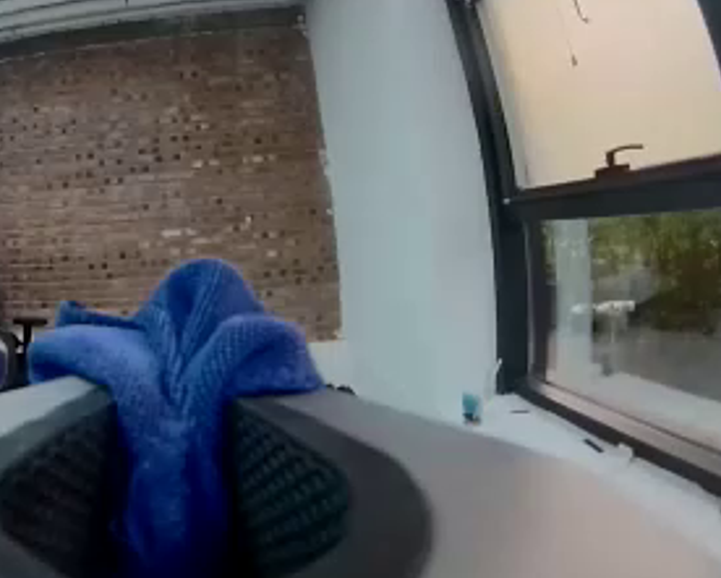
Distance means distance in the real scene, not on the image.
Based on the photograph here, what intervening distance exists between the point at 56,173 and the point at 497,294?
241.3 centimetres

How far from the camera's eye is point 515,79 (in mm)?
1318

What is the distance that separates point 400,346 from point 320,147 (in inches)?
51.18

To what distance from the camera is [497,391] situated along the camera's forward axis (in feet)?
5.274

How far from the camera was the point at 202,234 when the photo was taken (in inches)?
87.60

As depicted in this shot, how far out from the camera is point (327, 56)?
207.2 centimetres

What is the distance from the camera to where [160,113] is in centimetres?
201.1

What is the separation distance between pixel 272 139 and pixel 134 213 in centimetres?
98.2

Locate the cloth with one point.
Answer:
(173, 427)

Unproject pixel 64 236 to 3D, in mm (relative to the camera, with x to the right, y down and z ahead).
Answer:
(-1746, -235, 1918)

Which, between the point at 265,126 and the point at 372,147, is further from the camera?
the point at 265,126

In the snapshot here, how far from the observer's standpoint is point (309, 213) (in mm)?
2436

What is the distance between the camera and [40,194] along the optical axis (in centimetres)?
181.5

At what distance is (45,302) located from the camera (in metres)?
1.942

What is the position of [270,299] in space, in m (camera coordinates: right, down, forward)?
(-0.532, 0.074, 2.430)

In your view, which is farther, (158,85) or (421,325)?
(158,85)

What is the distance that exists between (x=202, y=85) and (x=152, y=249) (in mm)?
1097

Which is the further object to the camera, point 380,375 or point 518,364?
point 380,375
